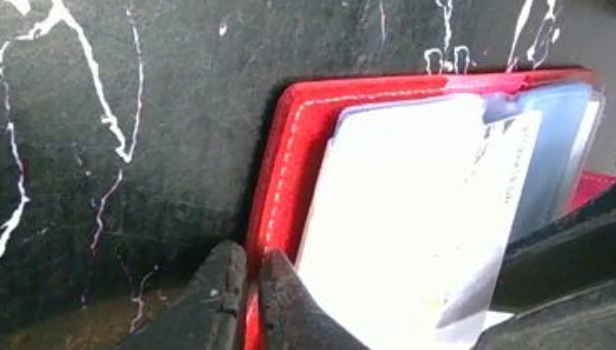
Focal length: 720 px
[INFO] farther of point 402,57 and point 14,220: Point 402,57
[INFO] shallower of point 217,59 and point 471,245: Point 217,59
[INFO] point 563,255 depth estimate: 8.8 inches
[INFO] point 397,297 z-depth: 7.5 inches
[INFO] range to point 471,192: 7.7 inches
